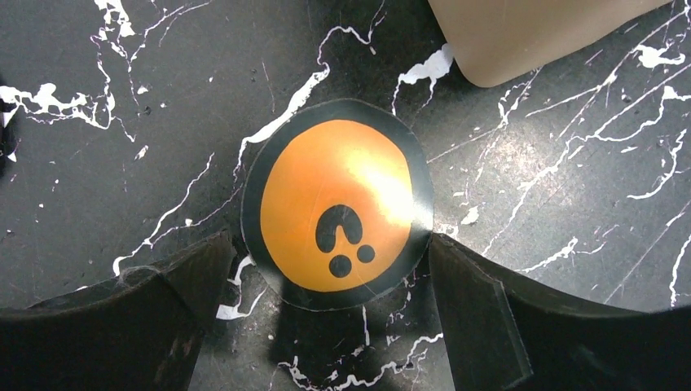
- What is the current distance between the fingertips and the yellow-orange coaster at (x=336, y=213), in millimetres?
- ~13 millimetres
